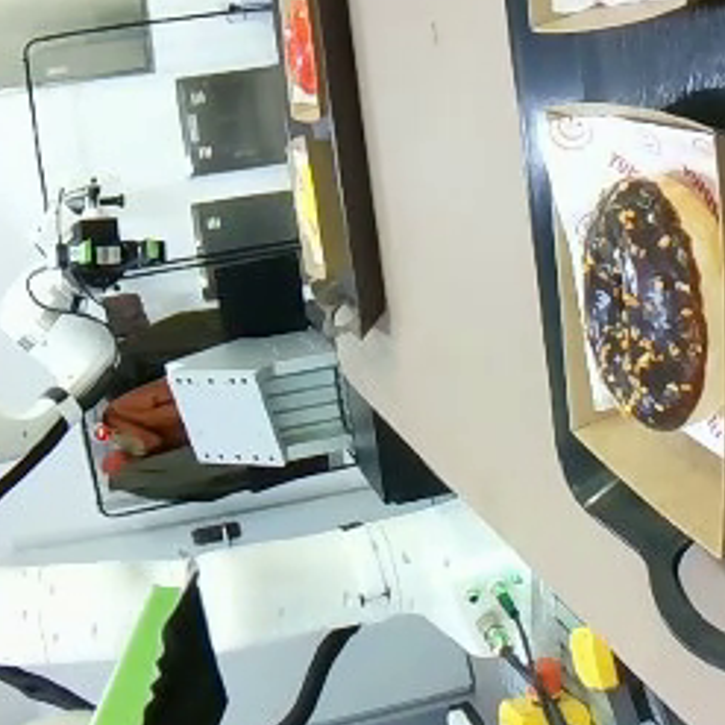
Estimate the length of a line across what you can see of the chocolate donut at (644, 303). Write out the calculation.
Physical span ≈ 9.2 cm
Edge pixels: (644, 177), (644, 424)
Span in pixels = 424 - 177 = 247 px
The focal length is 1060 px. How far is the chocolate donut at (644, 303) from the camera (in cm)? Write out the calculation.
Distance = focal length × physical span / span in pixels = 1060 × 9.2 / 247 = 39.5 cm
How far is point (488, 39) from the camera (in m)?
0.591
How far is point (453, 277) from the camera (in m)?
0.742
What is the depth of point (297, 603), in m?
1.095
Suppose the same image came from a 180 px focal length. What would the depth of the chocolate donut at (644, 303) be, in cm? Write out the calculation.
Distance = focal length × physical span / span in pixels = 180 × 9.2 / 247 = 6.7 cm
